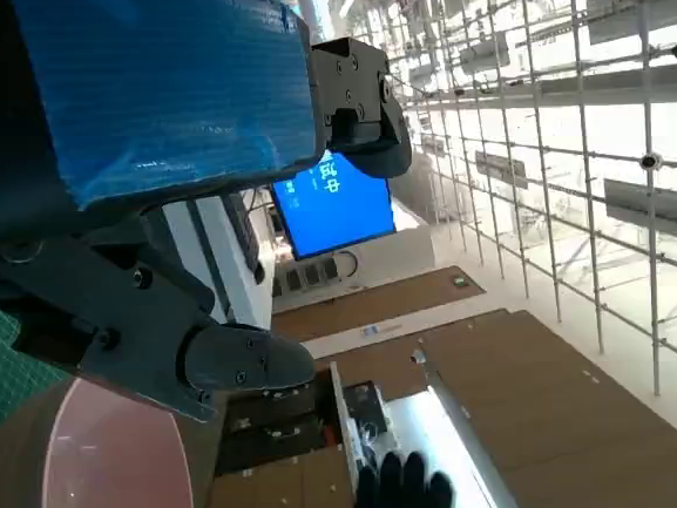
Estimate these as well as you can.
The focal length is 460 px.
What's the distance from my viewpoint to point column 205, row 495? 2469 millimetres
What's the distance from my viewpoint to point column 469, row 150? 4717 millimetres
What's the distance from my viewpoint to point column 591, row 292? 3600 millimetres
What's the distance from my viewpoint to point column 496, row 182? 4514 millimetres
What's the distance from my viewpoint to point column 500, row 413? 2774 millimetres
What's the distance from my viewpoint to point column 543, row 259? 4121 millimetres
